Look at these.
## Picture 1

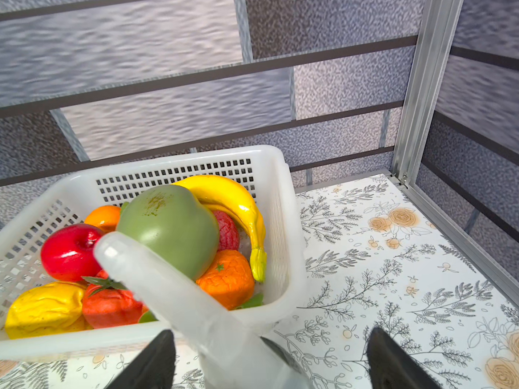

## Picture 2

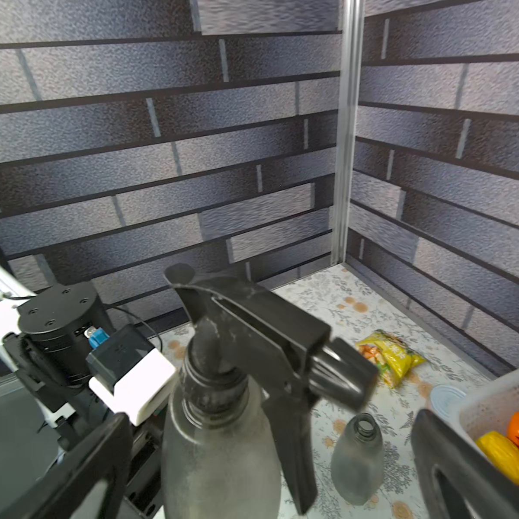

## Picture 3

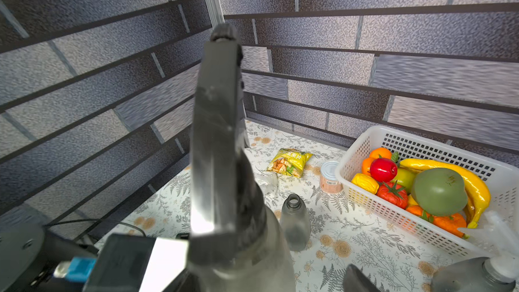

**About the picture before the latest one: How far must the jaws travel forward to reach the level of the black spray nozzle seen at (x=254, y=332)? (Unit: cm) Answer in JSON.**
{"estimate_cm": 1.5}

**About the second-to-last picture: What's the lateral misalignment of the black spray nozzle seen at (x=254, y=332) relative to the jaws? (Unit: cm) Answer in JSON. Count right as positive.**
{"right_cm": -0.5}

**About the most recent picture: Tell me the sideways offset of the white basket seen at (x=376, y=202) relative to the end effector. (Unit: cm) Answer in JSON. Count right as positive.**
{"right_cm": 25.9}

